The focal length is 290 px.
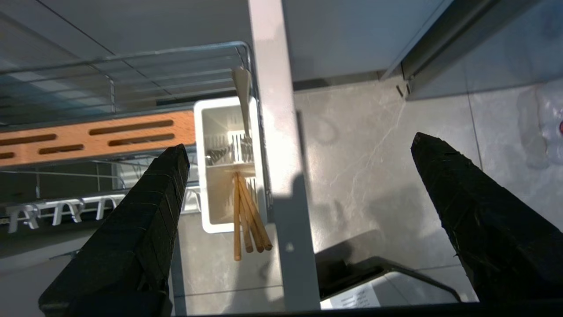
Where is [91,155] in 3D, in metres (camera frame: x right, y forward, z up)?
(-0.236, 0.355, 0.009)

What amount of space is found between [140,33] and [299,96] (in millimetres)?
505

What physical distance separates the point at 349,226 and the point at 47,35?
0.82m

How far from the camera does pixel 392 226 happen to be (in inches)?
33.96

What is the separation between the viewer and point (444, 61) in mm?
628

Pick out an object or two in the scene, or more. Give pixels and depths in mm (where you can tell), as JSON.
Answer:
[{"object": "white caddy", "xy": [210, 131]}, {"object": "grey floor", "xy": [365, 145], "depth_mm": 880}, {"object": "wooden bar", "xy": [97, 140], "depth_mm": 353}, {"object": "spoon", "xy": [242, 94]}]

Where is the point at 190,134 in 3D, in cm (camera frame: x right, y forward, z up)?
(-11.0, 35.1, 3.4)

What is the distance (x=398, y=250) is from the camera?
85.8cm

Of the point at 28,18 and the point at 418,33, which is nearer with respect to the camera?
the point at 28,18

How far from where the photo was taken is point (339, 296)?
2.062 ft

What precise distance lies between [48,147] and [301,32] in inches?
18.11

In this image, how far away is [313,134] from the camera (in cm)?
89.0

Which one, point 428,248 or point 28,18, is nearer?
point 28,18

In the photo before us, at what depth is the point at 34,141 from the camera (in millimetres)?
356

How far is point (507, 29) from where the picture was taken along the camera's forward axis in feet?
1.59

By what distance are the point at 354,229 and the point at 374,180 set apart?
163mm

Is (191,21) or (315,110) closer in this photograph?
(191,21)

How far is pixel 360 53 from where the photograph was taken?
68.0 centimetres
